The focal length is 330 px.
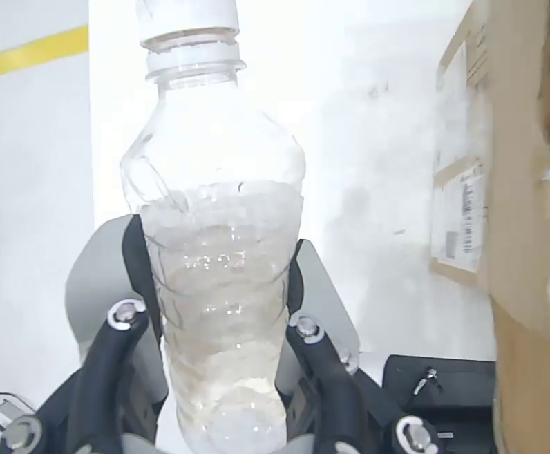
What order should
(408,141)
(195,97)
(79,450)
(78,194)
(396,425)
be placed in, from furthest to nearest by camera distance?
1. (78,194)
2. (408,141)
3. (195,97)
4. (396,425)
5. (79,450)

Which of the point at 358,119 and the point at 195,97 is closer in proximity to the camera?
the point at 195,97

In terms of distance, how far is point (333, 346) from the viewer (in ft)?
0.295

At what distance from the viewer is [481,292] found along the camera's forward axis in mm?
410

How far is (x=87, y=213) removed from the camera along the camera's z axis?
1.164 meters

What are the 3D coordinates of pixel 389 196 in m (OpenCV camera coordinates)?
(0.135, -0.036, 0.419)

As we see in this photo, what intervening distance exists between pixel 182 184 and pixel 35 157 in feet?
4.830

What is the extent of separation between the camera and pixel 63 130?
1.188 metres

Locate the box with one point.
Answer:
(519, 128)

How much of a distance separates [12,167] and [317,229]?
4.596ft

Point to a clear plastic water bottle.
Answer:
(213, 226)

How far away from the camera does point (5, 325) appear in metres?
1.211

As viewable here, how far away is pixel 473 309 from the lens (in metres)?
0.411

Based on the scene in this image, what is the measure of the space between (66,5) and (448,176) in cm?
156.7

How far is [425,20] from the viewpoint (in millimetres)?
409

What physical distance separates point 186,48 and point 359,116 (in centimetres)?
36.1

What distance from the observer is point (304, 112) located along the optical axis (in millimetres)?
434

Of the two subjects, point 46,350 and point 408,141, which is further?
point 46,350

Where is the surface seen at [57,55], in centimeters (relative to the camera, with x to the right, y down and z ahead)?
(-84.5, -67.8, 118.8)
